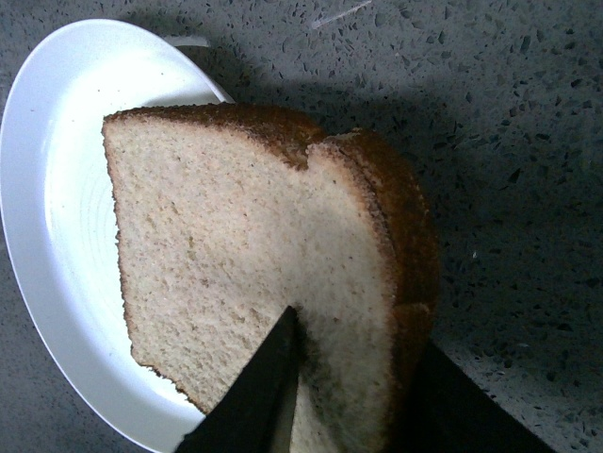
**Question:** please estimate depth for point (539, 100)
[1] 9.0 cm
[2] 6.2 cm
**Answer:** 1

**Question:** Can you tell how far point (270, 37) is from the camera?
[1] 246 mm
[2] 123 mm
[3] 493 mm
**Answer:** 2

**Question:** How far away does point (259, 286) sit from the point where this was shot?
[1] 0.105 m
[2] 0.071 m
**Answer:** 1

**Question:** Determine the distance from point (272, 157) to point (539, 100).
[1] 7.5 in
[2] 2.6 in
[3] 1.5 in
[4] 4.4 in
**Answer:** 2

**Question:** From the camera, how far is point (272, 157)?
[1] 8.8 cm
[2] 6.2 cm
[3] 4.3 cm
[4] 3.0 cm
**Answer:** 1

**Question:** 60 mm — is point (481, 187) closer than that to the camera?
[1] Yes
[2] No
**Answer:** 2

